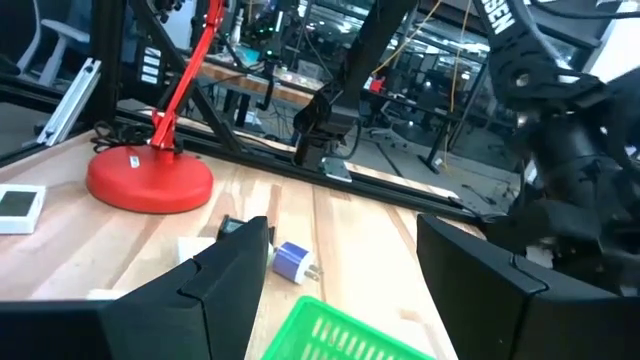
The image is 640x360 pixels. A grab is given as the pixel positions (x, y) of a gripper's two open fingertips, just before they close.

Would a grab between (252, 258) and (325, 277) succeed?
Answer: Yes

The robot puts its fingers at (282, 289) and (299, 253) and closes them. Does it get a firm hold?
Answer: Yes

